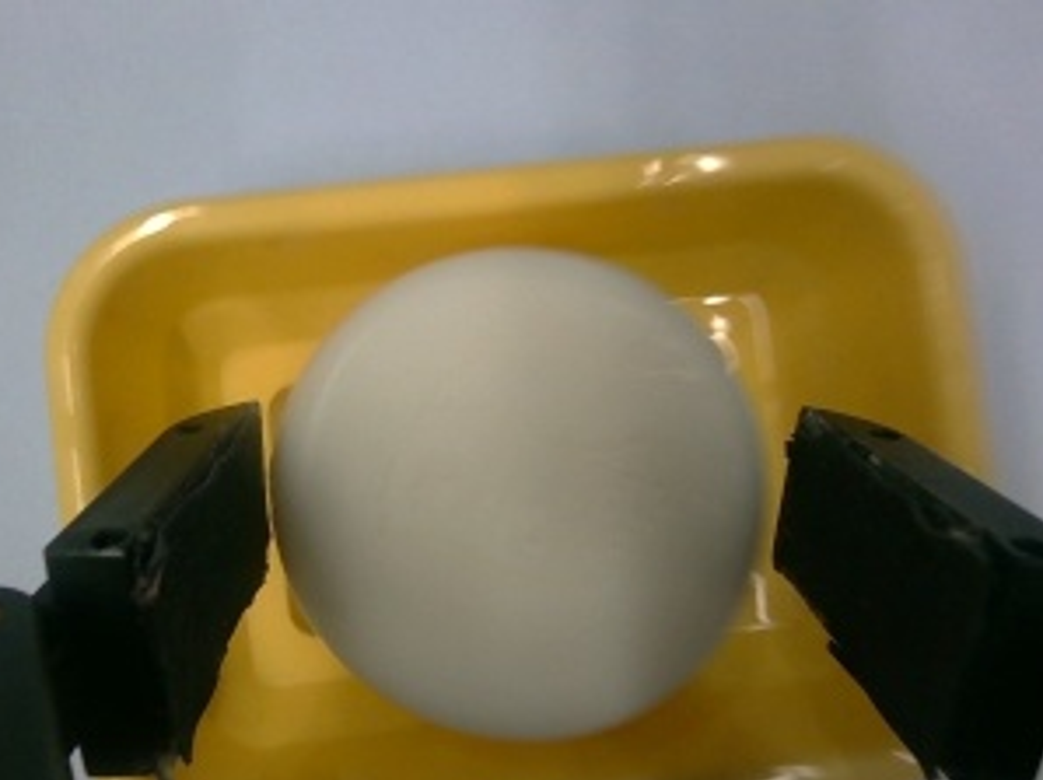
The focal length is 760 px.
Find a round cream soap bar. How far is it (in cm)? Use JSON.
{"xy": [516, 463], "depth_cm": 9.1}
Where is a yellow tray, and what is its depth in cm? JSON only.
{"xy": [785, 232], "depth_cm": 11.5}
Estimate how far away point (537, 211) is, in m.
0.105
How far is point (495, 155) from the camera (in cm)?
14.0
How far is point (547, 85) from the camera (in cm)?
14.0
